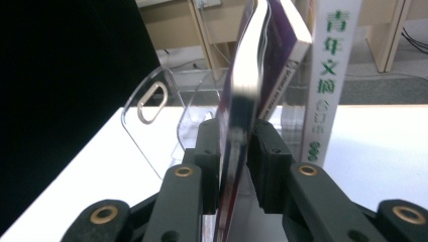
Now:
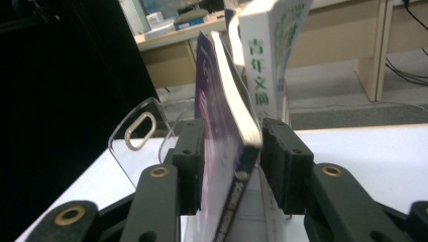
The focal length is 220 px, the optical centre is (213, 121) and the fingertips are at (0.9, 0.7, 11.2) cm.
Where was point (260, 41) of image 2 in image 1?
[346, 15]
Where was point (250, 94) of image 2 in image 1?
[312, 80]
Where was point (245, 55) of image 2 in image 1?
[318, 31]
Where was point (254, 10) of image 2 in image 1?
out of view
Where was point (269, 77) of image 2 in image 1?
[343, 61]
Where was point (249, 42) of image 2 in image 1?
[329, 15]
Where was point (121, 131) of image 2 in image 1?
[133, 104]
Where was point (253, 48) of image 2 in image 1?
[333, 23]
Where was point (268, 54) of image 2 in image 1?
[350, 33]
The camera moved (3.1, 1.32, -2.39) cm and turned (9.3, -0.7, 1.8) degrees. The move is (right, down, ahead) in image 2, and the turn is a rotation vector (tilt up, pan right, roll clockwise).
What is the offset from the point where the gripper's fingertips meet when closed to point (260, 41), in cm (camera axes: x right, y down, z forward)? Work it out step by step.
In image 1: (346, 15)
Lens distortion: small
Corrected for the turn = (346, 15) rotated by (-9.3, 0.7, -1.8) degrees = (339, 52)
Disparity in x = 339 - 260 = 79 px
Pixels from centre = 339 - 213 = 126 px
Depth = (focal length * move right - pixels from centre * move ahead) / disparity = (220 * 3.1 - 126 * (-2.39)) / 79 = (682 - (-301.14)) / 79 = 983.14 / 79 = 12.4 cm
Right of the camera = (x - centre x) * depth / focal length = (260 - 213) * 12.4 / 220 = 2.6 cm
Down from the camera = (y - centre y) * depth / focal length = (41 - 121) * 12.4 / 220 = -4.5 cm
Offset = (right, down, depth) - fingertips = (2.6, -4.5, 12.4) - (0.9, 0.7, 11.2) = (1.7, -5.2, 1.2) cm
Between the fingers? no
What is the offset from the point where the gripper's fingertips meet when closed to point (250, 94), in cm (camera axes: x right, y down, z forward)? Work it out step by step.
In image 1: (312, 80)
Lens distortion: small
Corrected for the turn = (312, 80) rotated by (-9.3, 0.7, -1.8) degrees = (313, 113)
Disparity in x = 313 - 250 = 63 px
Pixels from centre = 313 - 213 = 100 px
Depth = (focal length * move right - pixels from centre * move ahead) / disparity = (220 * 3.1 - 100 * (-2.39)) / 63 = (682 - (-239)) / 63 = 921 / 63 = 14.6 cm
Right of the camera = (x - centre x) * depth / focal length = (250 - 213) * 14.6 / 220 = 2.5 cm
Down from the camera = (y - centre y) * depth / focal length = (94 - 121) * 14.6 / 220 = -1.8 cm
Offset = (right, down, depth) - fingertips = (2.5, -1.8, 14.6) - (0.9, 0.7, 11.2) = (1.6, -2.5, 3.4) cm
Between the fingers? no
